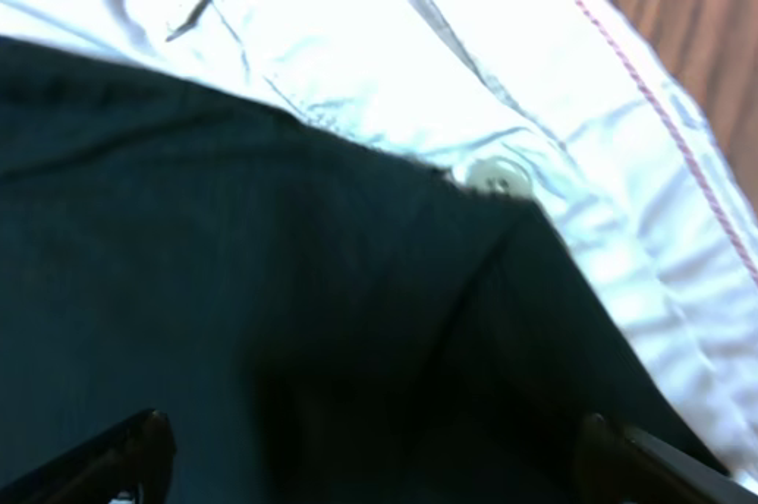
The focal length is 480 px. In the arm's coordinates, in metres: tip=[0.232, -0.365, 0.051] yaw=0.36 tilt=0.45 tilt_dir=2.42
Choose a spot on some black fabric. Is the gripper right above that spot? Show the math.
Black fabric: at (184, 261)
Going straight down, the gripper lands at: (401, 389)
Offset right in the picture ~ -0.061 m
Offset up in the picture ~ 0.035 m
Picture right, in the arm's axes = (cos(yaw), sin(yaw)) = (cos(0.36), sin(0.36)) = (0.936, 0.352)
Picture up, in the arm's axes = (-sin(yaw), cos(yaw)) = (-0.352, 0.936)
Move = offset right * picture right + offset up * picture up = -0.061 * (0.936, 0.352) + 0.035 * (-0.352, 0.936) = (-0.069, 0.011) m
New position = tip + move = (0.232, -0.365) + (-0.069, 0.011) = (0.163, -0.354) m
Distance to move = sqrt((-0.069)**2 + 0.011**2) = 0.070 m
Lined up (within 0.02 m)? 0.070 >= 0.02, so no
